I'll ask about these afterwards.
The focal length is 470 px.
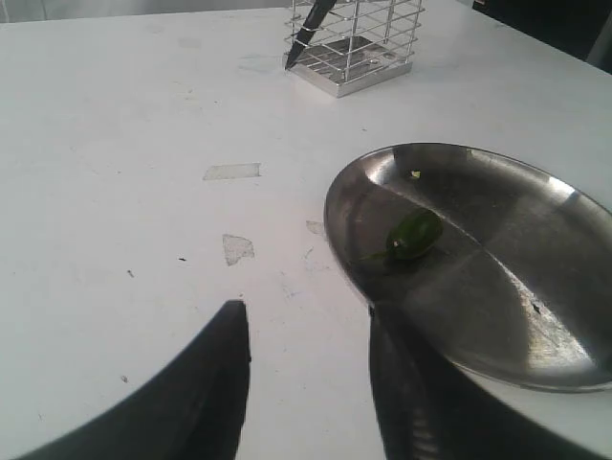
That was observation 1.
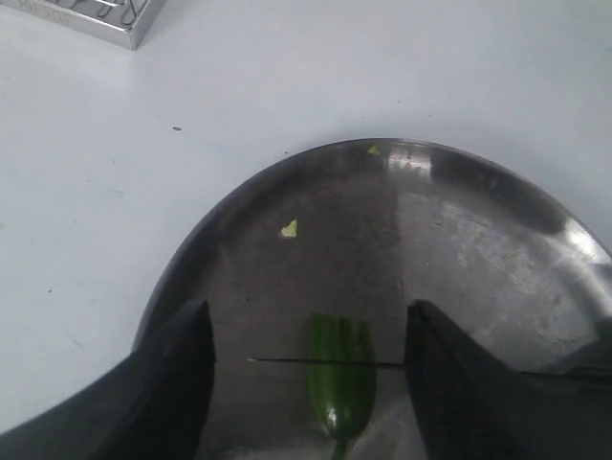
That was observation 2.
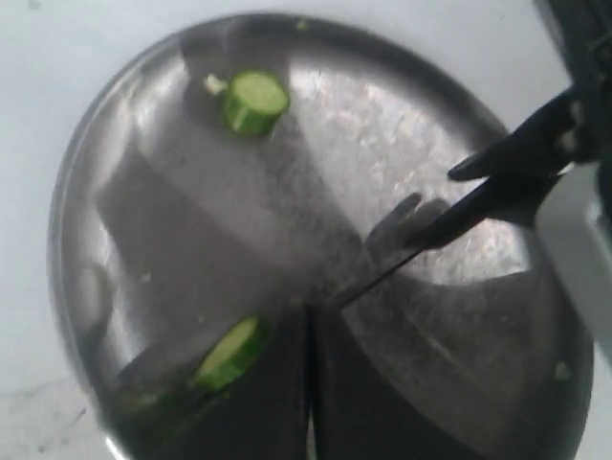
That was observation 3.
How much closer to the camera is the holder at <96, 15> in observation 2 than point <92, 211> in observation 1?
6.8 centimetres.
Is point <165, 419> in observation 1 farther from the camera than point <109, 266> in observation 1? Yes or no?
No.
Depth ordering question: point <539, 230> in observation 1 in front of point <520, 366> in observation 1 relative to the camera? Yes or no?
No.
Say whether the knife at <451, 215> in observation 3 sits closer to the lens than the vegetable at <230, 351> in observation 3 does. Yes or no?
No.
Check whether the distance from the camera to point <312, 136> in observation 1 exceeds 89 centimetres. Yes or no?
No.
